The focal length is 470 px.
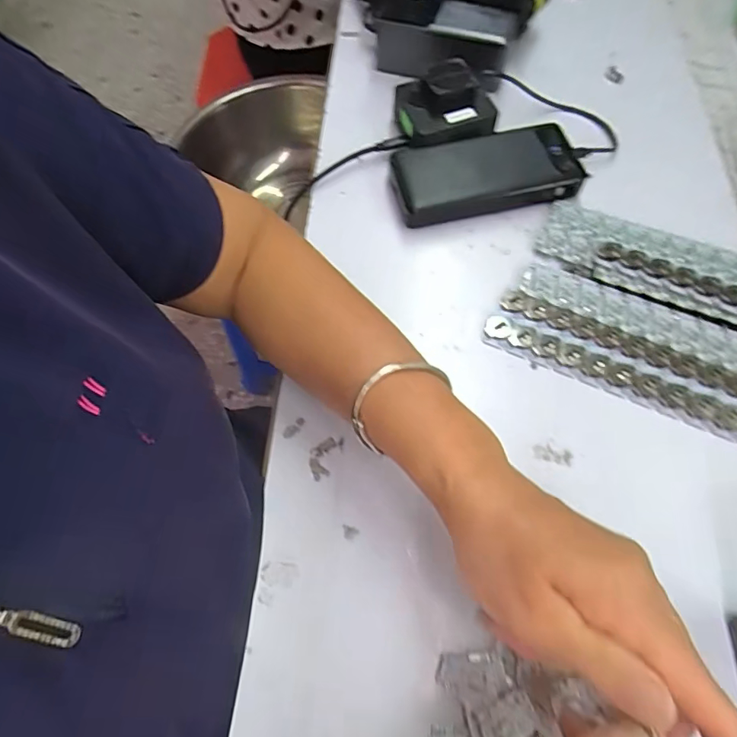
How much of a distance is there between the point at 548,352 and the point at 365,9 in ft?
1.495

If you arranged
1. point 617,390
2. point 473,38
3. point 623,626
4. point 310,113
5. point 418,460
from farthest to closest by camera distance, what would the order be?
point 310,113 → point 473,38 → point 617,390 → point 418,460 → point 623,626

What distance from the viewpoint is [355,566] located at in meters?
0.294

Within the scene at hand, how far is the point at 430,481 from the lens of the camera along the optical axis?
0.227m

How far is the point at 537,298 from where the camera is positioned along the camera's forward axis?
0.367 m

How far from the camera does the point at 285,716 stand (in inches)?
10.41

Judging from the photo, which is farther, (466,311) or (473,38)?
(473,38)

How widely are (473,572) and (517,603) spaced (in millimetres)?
22

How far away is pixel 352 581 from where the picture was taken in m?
0.291

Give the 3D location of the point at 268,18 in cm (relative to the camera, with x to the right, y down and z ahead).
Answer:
(-15.8, -55.1, 74.4)

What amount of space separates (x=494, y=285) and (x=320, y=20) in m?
0.629

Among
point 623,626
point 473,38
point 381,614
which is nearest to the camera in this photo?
point 623,626

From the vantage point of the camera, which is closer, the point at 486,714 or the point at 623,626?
the point at 623,626

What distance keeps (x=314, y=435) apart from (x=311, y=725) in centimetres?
16.6

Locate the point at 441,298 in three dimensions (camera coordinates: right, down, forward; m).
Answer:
(0.058, -0.055, 0.375)

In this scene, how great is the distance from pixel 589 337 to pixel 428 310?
0.122 meters

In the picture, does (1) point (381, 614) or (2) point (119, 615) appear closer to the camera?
(2) point (119, 615)

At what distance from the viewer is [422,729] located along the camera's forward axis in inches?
10.12

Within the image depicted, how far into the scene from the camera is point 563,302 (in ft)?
1.197

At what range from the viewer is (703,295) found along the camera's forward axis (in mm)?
353

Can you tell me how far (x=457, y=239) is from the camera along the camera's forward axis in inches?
15.79

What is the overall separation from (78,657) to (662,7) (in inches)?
31.57

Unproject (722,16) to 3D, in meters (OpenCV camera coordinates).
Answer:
(0.406, -0.404, 0.543)
